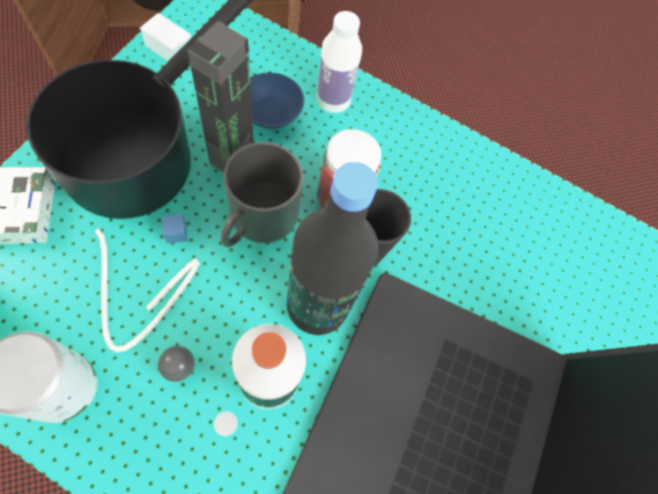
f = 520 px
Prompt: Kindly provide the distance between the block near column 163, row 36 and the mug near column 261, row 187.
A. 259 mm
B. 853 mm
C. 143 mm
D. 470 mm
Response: A.

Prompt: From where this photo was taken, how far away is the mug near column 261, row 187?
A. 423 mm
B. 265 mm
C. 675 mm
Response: C.

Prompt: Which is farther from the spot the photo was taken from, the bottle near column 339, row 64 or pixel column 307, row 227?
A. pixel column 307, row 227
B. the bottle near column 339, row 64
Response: B.

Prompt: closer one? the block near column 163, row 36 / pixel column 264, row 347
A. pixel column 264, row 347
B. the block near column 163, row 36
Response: A.

